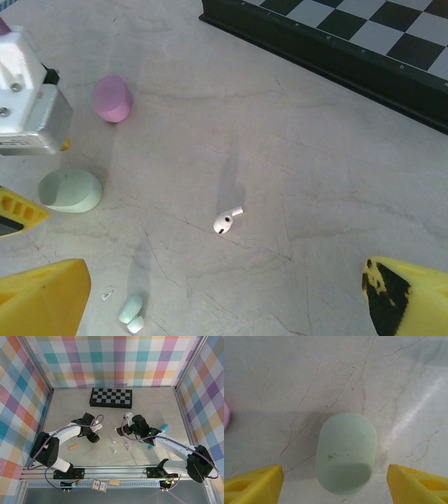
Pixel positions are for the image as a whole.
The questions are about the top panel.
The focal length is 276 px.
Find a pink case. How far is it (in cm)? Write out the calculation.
Location: (111, 98)
Endpoints: (92, 98), (131, 98)
Span in the image = 131 - 92 = 39 px
Real span ~ 4.3 cm
Depth = focal length * real span / span in the image = 276 * 4.3 / 39 = 30.4 cm
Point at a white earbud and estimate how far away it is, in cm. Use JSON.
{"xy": [225, 221], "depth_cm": 23.5}
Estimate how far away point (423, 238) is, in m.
0.224
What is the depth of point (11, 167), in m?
0.316
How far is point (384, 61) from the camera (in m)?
0.266
